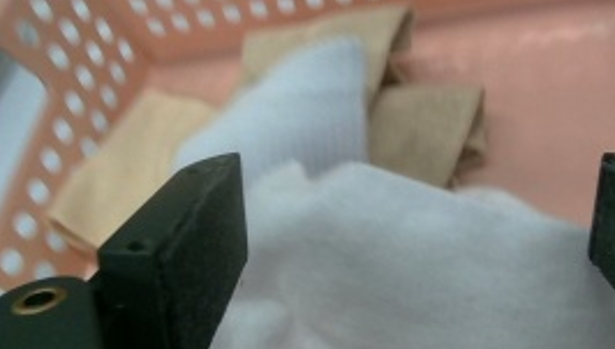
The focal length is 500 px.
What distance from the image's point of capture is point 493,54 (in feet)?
0.716

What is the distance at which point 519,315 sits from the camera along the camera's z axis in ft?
0.344

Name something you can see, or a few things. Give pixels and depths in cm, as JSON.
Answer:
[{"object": "white cloth", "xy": [433, 306], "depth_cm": 12.8}]

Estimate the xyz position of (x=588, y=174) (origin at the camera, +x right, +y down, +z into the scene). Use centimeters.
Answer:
(10.6, 0.0, 17.8)

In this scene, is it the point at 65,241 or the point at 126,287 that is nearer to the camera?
the point at 126,287

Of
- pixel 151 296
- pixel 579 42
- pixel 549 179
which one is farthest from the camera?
pixel 579 42

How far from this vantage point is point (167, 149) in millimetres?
240

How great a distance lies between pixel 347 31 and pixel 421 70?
0.048 metres

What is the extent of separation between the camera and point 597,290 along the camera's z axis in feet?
0.321

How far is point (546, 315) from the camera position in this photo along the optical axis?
10.1cm

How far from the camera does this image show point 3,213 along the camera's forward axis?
21.2 centimetres

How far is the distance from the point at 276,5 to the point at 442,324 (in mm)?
182

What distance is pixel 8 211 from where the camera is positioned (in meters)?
0.213

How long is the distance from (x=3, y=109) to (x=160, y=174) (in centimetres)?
11.9

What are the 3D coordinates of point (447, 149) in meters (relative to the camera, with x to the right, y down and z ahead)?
(0.053, -0.009, 0.183)

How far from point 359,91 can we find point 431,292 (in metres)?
0.082

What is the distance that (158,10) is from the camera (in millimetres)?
266

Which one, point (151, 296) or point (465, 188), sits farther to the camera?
point (465, 188)
